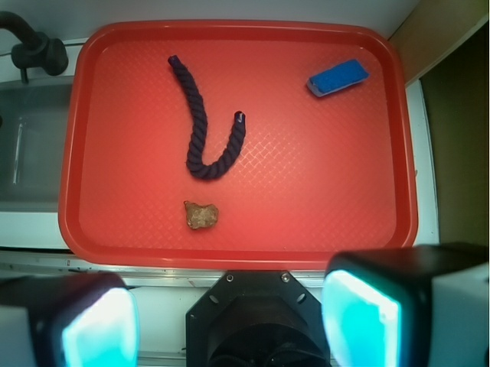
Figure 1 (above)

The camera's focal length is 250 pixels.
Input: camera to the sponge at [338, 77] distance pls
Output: approximately 30.0 centimetres
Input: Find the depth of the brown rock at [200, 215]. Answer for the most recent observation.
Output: approximately 27.4 centimetres
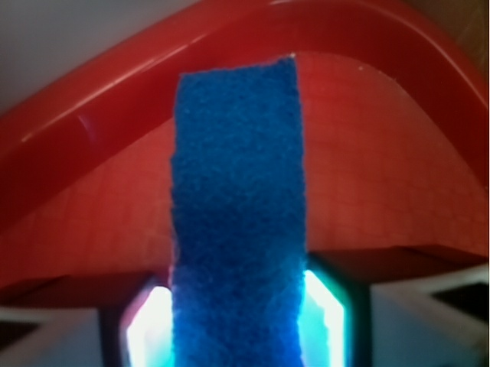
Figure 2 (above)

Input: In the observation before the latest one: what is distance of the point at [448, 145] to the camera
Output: approximately 28.2 centimetres
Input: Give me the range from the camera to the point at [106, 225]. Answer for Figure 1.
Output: approximately 28.3 centimetres
